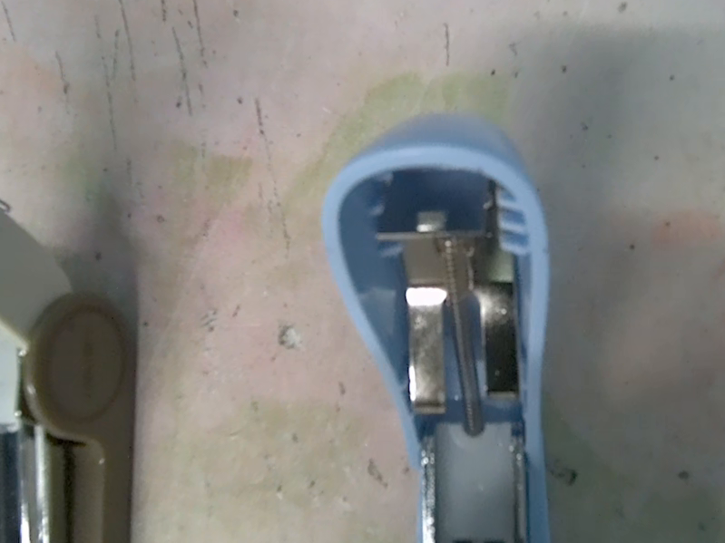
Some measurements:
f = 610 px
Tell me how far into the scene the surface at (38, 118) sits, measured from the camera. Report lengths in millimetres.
154 millimetres

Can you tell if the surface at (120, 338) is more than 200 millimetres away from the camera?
nope

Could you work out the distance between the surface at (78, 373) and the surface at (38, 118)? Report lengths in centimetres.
6.1 centimetres

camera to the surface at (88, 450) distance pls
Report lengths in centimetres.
13.3 centimetres

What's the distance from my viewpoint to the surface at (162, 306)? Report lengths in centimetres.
14.1 centimetres

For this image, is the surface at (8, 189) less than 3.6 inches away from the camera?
nope

